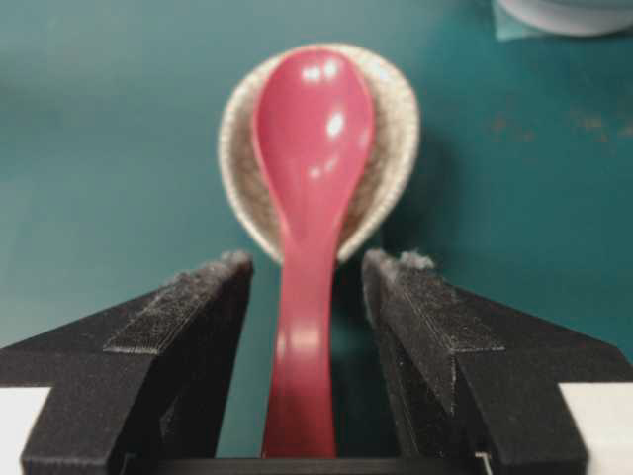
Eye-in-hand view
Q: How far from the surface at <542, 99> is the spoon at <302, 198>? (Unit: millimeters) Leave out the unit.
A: 110
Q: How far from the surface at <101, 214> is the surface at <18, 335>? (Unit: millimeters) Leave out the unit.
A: 50
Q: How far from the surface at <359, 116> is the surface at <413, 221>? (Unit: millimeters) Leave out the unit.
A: 39
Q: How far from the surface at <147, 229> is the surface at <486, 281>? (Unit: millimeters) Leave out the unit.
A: 113
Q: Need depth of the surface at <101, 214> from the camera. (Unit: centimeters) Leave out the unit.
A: 23
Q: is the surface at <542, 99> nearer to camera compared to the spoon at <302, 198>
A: no
